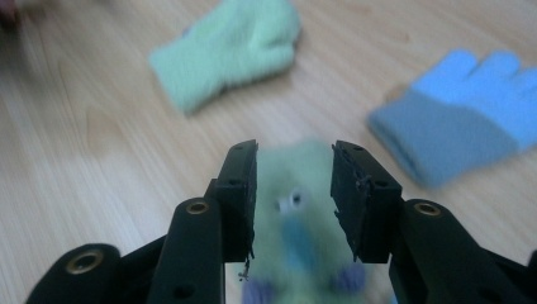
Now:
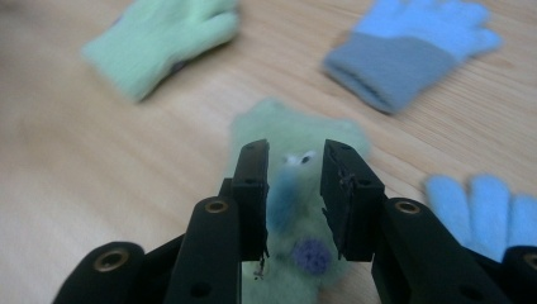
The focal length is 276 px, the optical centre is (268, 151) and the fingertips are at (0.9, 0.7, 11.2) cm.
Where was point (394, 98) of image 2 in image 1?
[430, 174]
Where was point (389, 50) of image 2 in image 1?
[443, 119]
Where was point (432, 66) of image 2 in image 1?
[486, 148]
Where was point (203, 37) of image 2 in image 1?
[255, 64]
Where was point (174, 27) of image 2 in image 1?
[232, 48]
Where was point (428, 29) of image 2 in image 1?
[497, 103]
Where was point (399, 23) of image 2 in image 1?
[464, 88]
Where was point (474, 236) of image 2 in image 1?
out of view
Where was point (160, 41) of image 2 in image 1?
[218, 60]
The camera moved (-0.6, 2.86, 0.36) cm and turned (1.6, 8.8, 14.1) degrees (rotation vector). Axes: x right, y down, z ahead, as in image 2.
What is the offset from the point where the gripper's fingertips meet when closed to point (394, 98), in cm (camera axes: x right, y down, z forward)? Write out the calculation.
In image 1: (430, 174)
Lens distortion: small
Without the rotation = (430, 174) rotated by (-1.6, -8.8, -14.1) degrees = (379, 147)
Shift in y = 147 - 98 = 49 px
Pixels from centre = 147 - 151 = -4 px
Depth = (focal length * move down - pixels from centre * move ahead) / shift = (276 * 2.86 - (-4) * 0.36) / 49 = (789.36 - (-1.44)) / 49 = 790.8 / 49 = 16.1 cm
Right of the camera = (x - centre x) * depth / focal length = (394 - 268) * 16.1 / 276 = 7.4 cm
Down from the camera = (y - centre y) * depth / focal length = (98 - 151) * 16.1 / 276 = -3.1 cm
From the fingertips = (right, down, depth) - fingertips = (7.4, -3.1, 16.1) - (0.9, 0.7, 11.2) = (6.5, -3.8, 4.9) cm
Between the fingers? no
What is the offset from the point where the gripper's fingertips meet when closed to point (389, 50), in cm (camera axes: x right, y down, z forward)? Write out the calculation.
In image 1: (443, 119)
Lens distortion: small
Without the rotation = (443, 119) rotated by (-1.6, -8.8, -14.1) degrees = (377, 95)
Shift in y = 95 - 50 = 45 px
Pixels from centre = 95 - 151 = -56 px
Depth = (focal length * move down - pixels from centre * move ahead) / shift = (276 * 2.86 - (-56) * 0.36) / 45 = (789.36 - (-20.16)) / 45 = 809.52 / 45 = 18.0 cm
Right of the camera: about 8.0 cm
Down from the camera: about -6.7 cm
From the fingertips = (right, down, depth) - fingertips = (8.0, -6.7, 18.0) - (0.9, 0.7, 11.2) = (7.1, -7.4, 6.8) cm
Between the fingers? no
